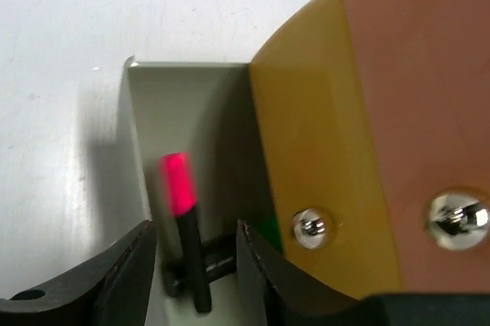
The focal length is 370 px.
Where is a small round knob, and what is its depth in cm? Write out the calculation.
Position in the image: (460, 221)
Edge pixels: (460, 192), (460, 249)
Apparent size = 249 - 192 = 57 px
Actual size ≈ 1.9 cm
Distance = focal length · actual size / apparent size = 370 · 1.9 / 57 = 12.3 cm
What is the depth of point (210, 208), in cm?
27.8
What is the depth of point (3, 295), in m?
0.245
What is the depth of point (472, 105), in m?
0.112
